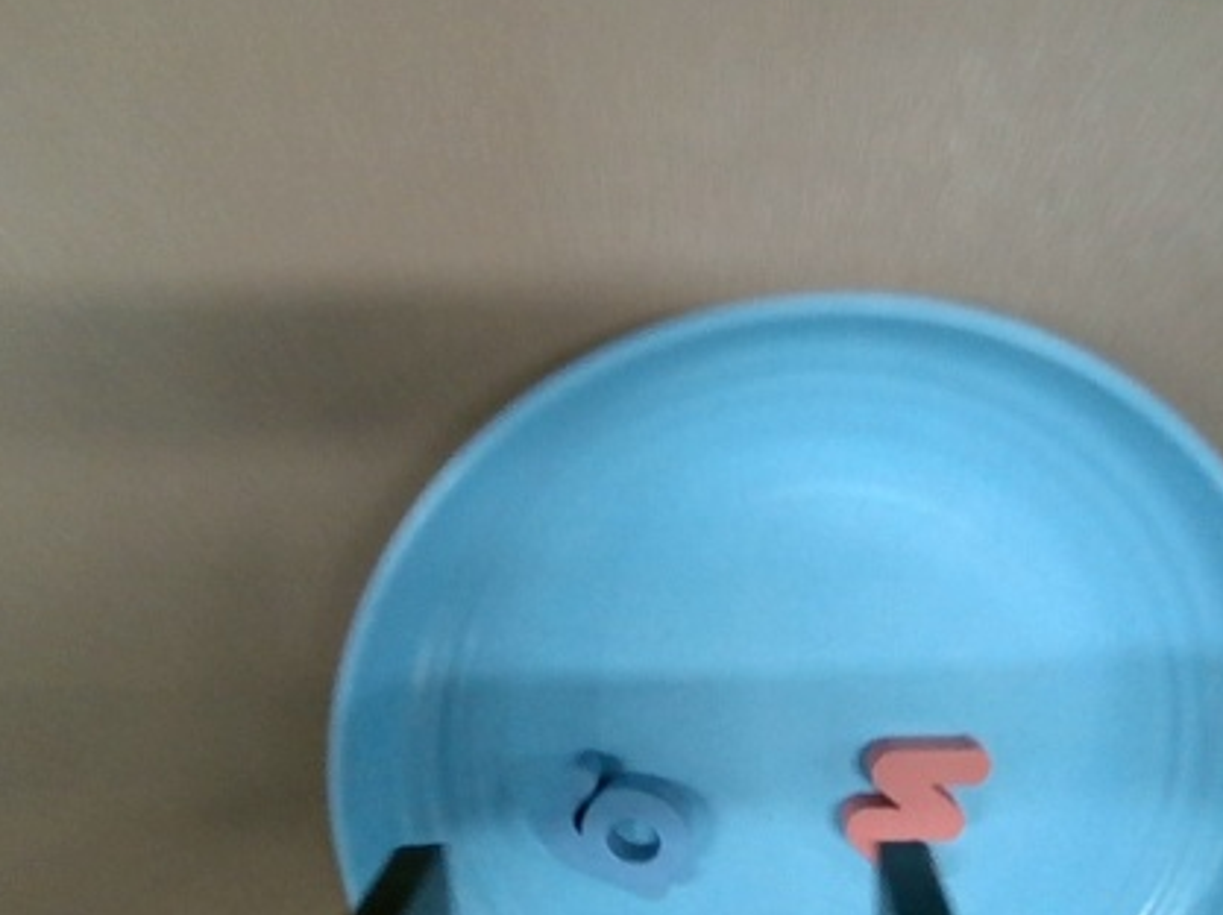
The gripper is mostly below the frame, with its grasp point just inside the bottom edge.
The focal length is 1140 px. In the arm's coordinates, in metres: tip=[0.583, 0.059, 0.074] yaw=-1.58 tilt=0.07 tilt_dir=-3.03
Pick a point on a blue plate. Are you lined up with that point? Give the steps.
Blue plate: pixel (819, 441)
Spot straight below the gripper: (678, 695)
Offset right in the image ≈ 0.029 m
Offset up in the image ≈ 0.053 m
Image right, in the arm's axes = (cos(yaw), sin(yaw)) = (cos(-1.58), sin(-1.58)) = (-0.009, -1.000)
Image up, in the arm's axes = (-sin(yaw), cos(yaw)) = (1.000, -0.009)
Move = offset right × image right + offset up × image up = 0.029 × (-0.009, -1.000) + 0.053 × (1.000, -0.009) = (0.053, -0.029) m
New position = tip + move = (0.583, 0.059) + (0.053, -0.029) = (0.636, 0.030) m
Length of the move = √(0.053² + (-0.029)²) = 0.060 m
Lined up (within 0.02 m)? 0.060 ≥ 0.02, so no
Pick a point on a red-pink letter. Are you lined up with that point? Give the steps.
Red-pink letter: pixel (922, 793)
Spot straight below the gripper: (678, 695)
Offset right in the image ≈ 0.050 m
Offset up in the image ≈ -0.022 m
Image right, in the arm's axes = (cos(yaw), sin(yaw)) = (cos(-1.58), sin(-1.58)) = (-0.009, -1.000)
Image up, in the arm's axes = (-sin(yaw), cos(yaw)) = (1.000, -0.009)
Move = offset right × image right + offset up × image up = 0.050 × (-0.009, -1.000) + (-0.022) × (1.000, -0.009) = (-0.022, -0.050) m
New position = tip + move = (0.583, 0.059) + (-0.022, -0.050) = (0.561, 0.009) m
Length of the move = √((-0.022)² + (-0.050)²) = 0.055 m
Lined up (within 0.02 m)? 0.055 ≥ 0.02, so no
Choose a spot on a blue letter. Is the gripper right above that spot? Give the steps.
Blue letter: pixel (634, 825)
Spot straight below the gripper: (678, 695)
Offset right in the image ≈ -0.011 m
Offset up in the image ≈ -0.031 m
Image right, in the arm's axes = (cos(yaw), sin(yaw)) = (cos(-1.58), sin(-1.58)) = (-0.009, -1.000)
Image up, in the arm's axes = (-sin(yaw), cos(yaw)) = (1.000, -0.009)
Move = offset right × image right + offset up × image up = -0.011 × (-0.009, -1.000) + (-0.031) × (1.000, -0.009) = (-0.031, 0.011) m
New position = tip + move = (0.583, 0.059) + (-0.031, 0.011) = (0.552, 0.070) m
Length of the move = √((-0.031)² + 0.011²) = 0.033 m
Lined up (within 0.02 m)? 0.033 ≥ 0.02, so no
